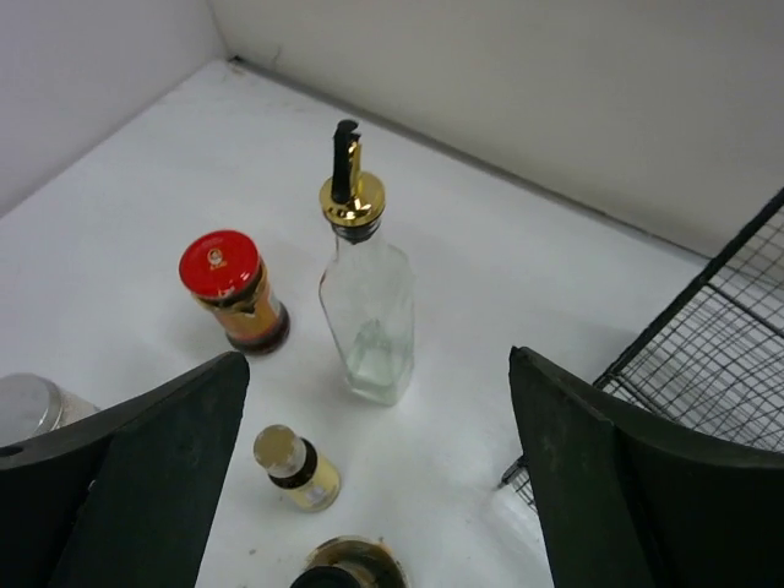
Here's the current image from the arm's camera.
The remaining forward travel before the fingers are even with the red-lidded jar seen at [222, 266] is 19cm.
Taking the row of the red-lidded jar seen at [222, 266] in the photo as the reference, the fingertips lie below it.
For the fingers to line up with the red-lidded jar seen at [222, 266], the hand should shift 13cm left.
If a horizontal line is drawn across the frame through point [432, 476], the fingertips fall above it.
